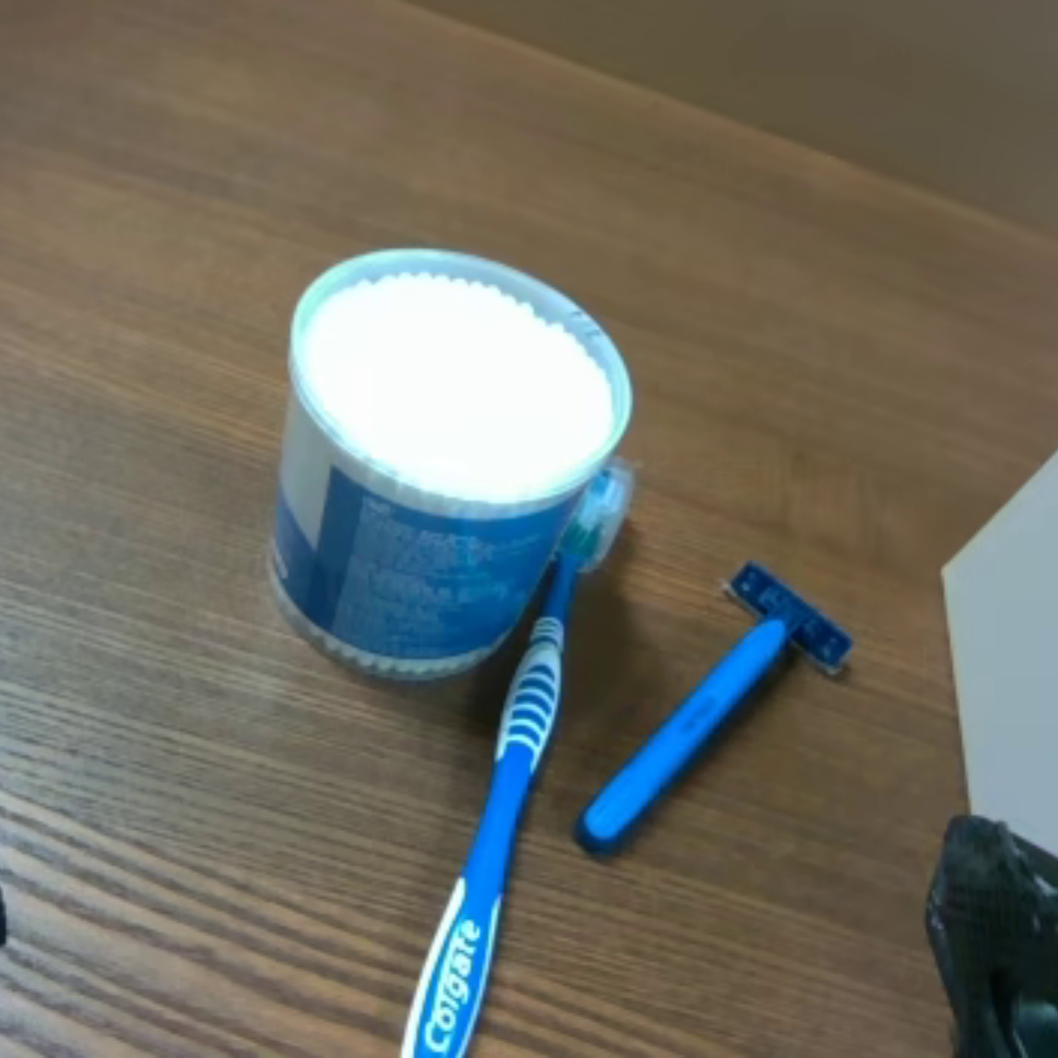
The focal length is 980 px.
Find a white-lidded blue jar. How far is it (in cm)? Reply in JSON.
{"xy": [412, 561], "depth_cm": 22.4}
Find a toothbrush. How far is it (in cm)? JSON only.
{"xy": [457, 969], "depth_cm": 21.3}
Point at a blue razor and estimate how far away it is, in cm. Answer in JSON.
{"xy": [789, 627], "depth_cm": 29.8}
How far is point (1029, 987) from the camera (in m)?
0.079
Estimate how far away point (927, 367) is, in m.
0.432
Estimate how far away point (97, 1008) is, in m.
0.195
